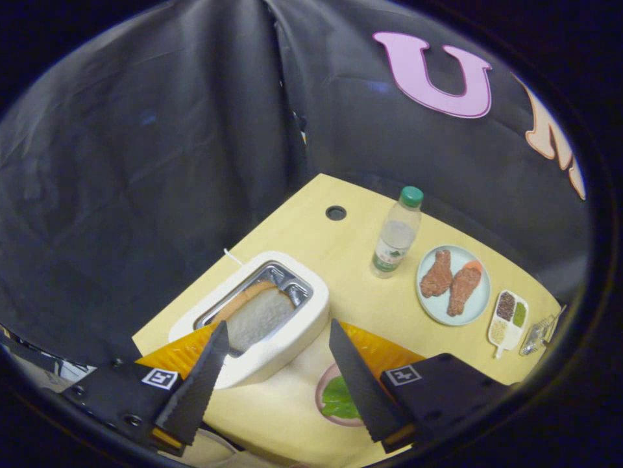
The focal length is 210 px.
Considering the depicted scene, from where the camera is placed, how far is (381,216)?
52.4 centimetres

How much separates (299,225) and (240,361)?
0.391 m

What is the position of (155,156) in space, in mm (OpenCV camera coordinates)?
(-367, -223, 380)

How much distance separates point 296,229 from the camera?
51.3 cm

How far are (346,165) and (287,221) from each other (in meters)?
0.322

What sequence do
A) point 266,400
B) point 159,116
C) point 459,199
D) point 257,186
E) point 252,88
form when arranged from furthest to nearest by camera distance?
point 257,186, point 459,199, point 252,88, point 159,116, point 266,400

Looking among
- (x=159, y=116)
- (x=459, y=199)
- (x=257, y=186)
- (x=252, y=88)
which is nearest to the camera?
(x=159, y=116)

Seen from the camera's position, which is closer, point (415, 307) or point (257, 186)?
point (415, 307)

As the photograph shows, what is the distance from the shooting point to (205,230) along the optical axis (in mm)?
601

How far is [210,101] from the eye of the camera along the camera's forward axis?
40.2cm

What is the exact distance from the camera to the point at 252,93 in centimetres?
46.0

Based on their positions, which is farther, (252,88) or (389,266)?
(252,88)

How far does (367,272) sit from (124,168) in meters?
0.608

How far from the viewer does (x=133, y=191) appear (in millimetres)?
370

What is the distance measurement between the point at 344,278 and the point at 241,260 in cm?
23.0

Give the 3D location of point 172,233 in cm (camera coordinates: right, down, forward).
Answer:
(-39.3, -0.5, 51.3)

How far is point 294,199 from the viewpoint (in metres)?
0.594

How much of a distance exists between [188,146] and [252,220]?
15.60 inches

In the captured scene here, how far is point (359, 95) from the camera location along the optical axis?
1.491ft

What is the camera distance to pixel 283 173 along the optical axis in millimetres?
717

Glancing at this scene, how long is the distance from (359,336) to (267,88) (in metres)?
0.680

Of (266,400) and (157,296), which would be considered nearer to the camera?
(266,400)

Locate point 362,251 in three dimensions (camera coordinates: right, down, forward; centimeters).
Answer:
(11.2, 4.4, 45.4)
